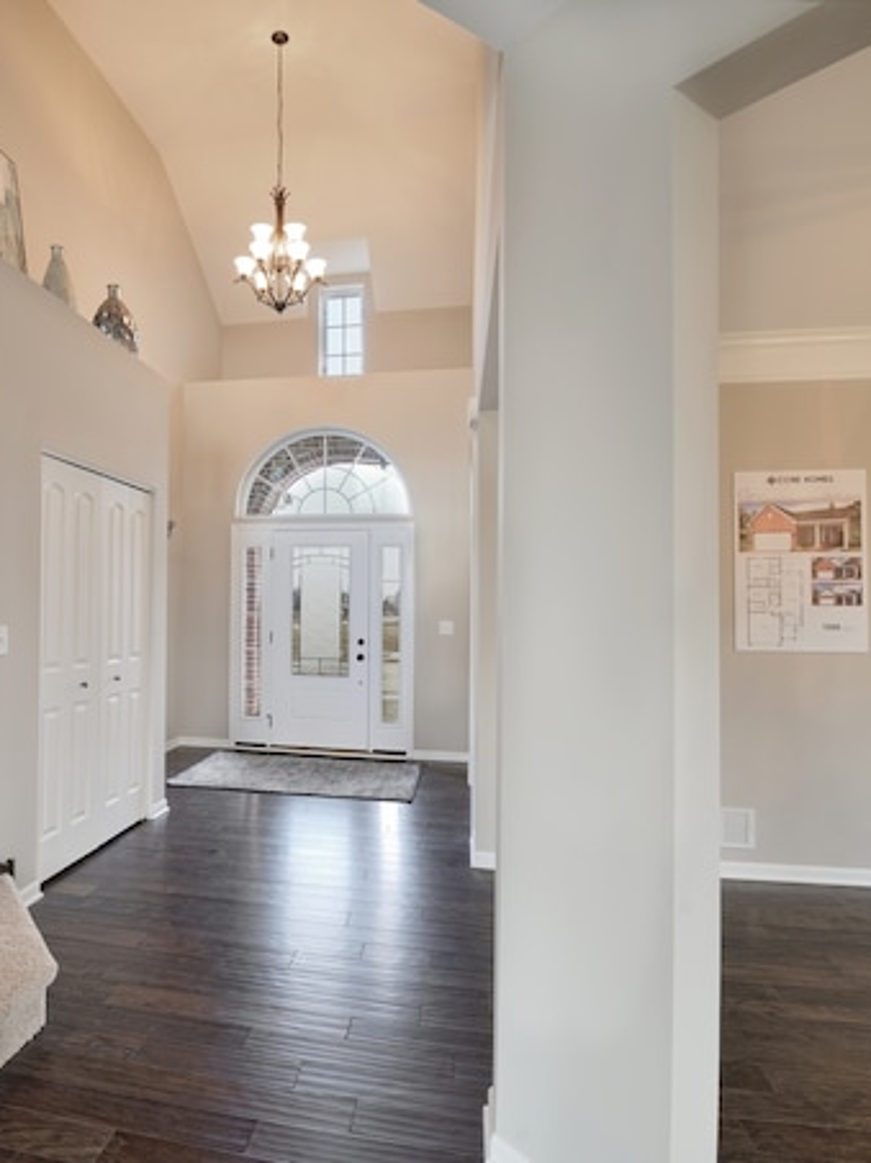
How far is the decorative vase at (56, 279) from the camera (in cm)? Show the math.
Edges: (55, 244), (67, 304)
Real size ≈ 34.8 cm
Size in the image = √((67 - 55)² + (304 - 244)²) = 61 px
Focal length ≈ 620 px
Distance = focal length × real size / size in the image = 620 × 34.8 / 61 = 353.7 cm
